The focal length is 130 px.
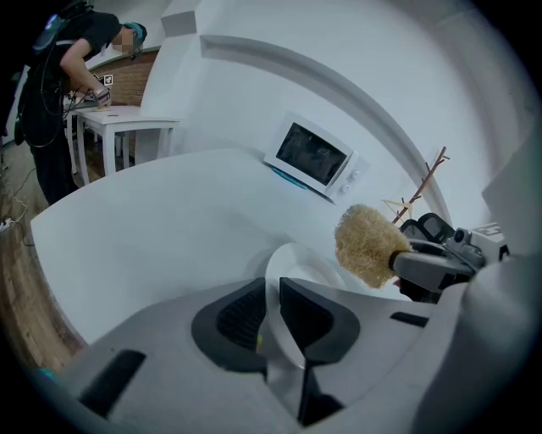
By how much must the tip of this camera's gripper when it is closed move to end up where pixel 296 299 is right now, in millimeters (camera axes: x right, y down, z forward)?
(10, 6, -30)

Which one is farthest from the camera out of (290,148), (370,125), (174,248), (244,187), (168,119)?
(370,125)

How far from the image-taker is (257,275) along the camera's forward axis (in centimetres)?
13.4

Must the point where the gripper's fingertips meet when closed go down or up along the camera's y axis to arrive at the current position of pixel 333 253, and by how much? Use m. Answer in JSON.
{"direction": "down", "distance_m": 0.024}

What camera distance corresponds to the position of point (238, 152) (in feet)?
1.758

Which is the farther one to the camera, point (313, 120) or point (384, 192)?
point (384, 192)

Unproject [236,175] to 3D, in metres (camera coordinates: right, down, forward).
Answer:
(-0.093, -0.111, 0.326)

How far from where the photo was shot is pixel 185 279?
96 mm

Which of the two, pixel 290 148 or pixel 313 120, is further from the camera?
pixel 313 120

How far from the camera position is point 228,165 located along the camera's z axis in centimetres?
35.1

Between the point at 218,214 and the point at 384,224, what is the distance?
0.213 m

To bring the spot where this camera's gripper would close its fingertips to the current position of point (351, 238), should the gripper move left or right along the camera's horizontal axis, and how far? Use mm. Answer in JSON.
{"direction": "right", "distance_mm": 79}

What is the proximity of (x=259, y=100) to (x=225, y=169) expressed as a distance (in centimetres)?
85.4

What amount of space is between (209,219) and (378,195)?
4.402 feet

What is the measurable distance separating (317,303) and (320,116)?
1.091 meters

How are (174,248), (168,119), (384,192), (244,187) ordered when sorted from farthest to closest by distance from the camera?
(384,192) > (168,119) > (244,187) > (174,248)

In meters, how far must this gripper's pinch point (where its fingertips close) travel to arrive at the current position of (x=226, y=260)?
0.062

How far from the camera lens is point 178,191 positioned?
0.174 metres

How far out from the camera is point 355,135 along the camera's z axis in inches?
30.33

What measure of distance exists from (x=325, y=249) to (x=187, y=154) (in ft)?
1.342

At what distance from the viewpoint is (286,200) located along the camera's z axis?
343mm

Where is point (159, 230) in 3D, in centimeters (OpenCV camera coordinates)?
(-12.4, 1.5, 11.5)

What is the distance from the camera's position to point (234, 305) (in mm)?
67

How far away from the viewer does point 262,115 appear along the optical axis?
810 millimetres

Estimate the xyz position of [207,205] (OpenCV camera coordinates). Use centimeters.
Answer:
(-9.9, -1.7, 18.4)

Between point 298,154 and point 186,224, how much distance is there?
1.663 feet

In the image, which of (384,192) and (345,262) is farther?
(384,192)
